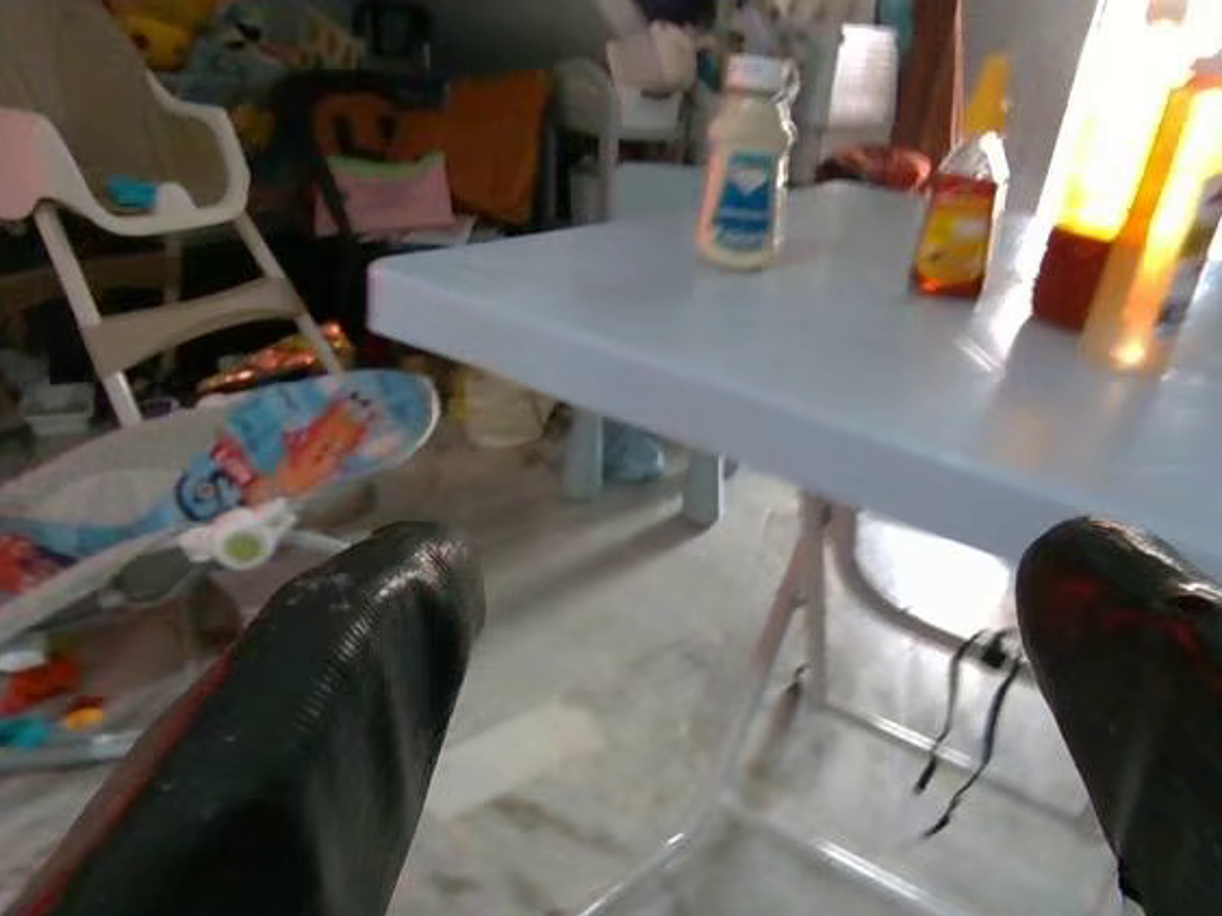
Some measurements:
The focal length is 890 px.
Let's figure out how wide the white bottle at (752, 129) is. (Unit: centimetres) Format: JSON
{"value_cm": 5.5}
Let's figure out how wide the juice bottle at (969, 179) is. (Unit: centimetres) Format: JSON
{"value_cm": 4.9}
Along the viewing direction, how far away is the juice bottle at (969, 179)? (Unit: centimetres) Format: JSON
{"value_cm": 63.5}
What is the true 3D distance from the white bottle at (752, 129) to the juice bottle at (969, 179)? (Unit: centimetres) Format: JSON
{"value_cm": 16.0}
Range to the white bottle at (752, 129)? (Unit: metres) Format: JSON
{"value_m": 0.630}
